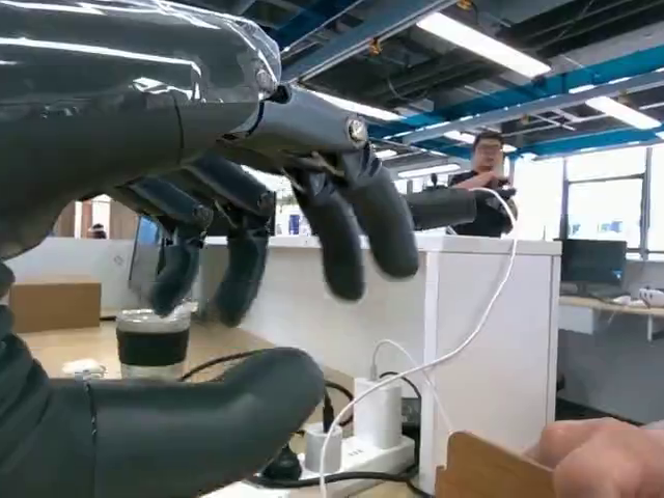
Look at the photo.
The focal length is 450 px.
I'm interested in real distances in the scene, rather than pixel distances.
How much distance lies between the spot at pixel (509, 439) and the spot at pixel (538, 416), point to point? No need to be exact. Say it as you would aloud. Five centimetres.
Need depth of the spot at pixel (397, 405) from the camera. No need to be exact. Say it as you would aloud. Forty-one centimetres.
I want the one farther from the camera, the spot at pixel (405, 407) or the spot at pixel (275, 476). The spot at pixel (405, 407).
